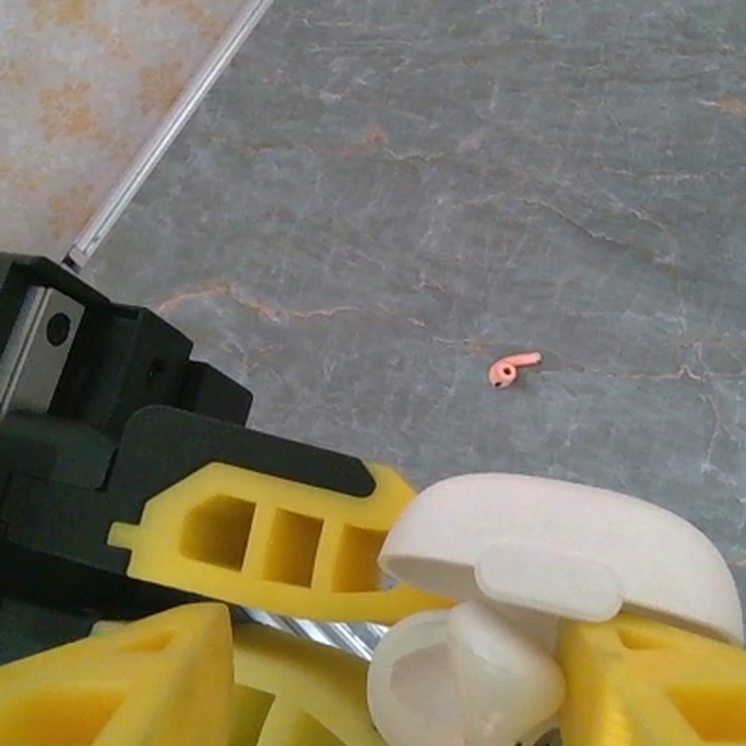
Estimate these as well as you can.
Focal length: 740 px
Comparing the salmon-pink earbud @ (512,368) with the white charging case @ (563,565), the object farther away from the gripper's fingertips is the salmon-pink earbud.
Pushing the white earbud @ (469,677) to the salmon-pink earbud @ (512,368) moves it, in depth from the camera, farther
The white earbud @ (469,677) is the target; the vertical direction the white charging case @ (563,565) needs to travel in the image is down.
